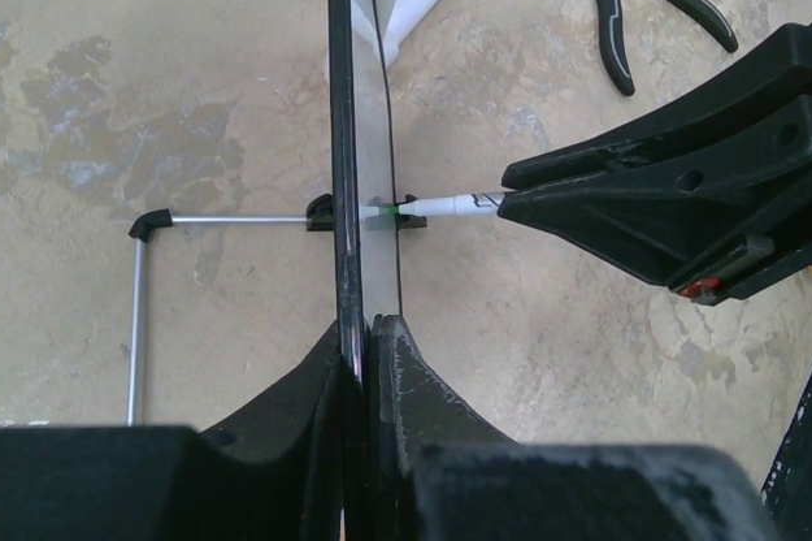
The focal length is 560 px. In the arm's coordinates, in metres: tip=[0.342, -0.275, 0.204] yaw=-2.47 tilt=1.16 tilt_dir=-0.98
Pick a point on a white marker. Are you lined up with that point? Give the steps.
White marker: at (467, 203)
Where the gripper would land, going straight down: (322, 373)
Gap right in the picture ~ 0.057 m
Gap up in the picture ~ 0.071 m
Picture right, in the arm's axes = (cos(yaw), sin(yaw)) = (cos(-2.47), sin(-2.47)) = (-0.783, -0.622)
Picture up, in the arm's axes = (-sin(yaw), cos(yaw)) = (0.622, -0.783)
Move = gap right * picture right + gap up * picture up = 0.057 * (-0.783, -0.622) + 0.071 * (0.622, -0.783) = (0.000, -0.091) m
Goal = tip + move = (0.342, -0.275) + (0.000, -0.091) = (0.342, -0.366) m
Distance to move = sqrt(0.000**2 + (-0.091)**2) = 0.091 m
Lined up (within 0.02 m)? 0.091 >= 0.02, so no
